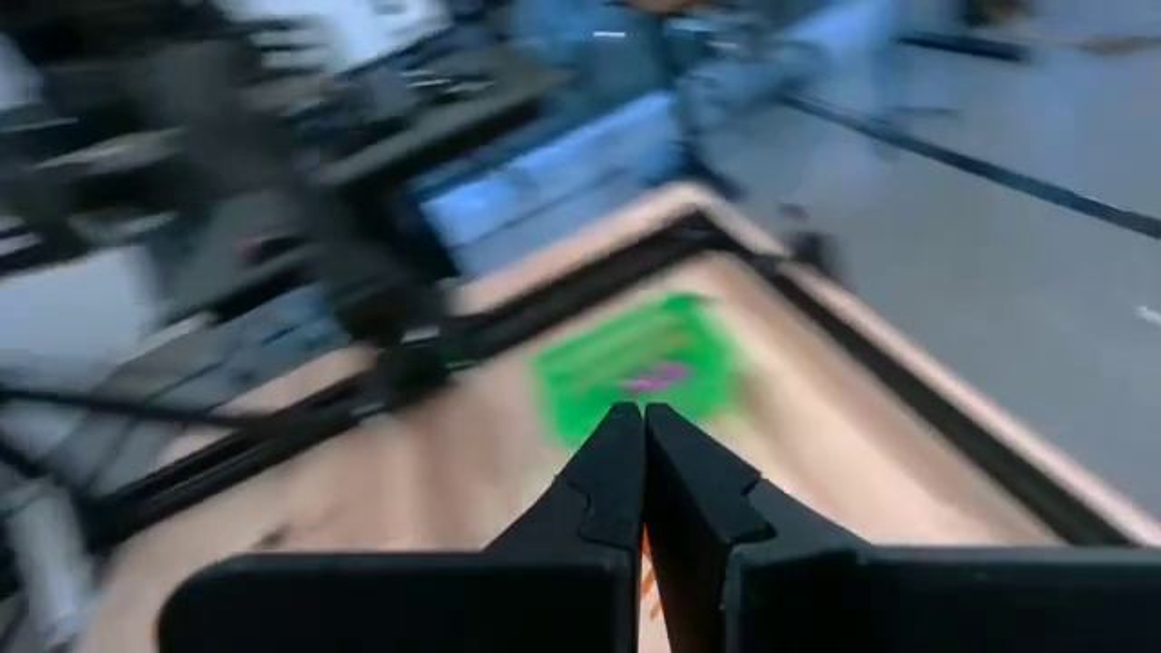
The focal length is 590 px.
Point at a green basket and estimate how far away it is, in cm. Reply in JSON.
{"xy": [614, 363], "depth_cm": 54.0}
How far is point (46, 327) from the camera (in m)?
2.81
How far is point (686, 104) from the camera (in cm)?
257.0
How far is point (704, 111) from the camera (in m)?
3.29
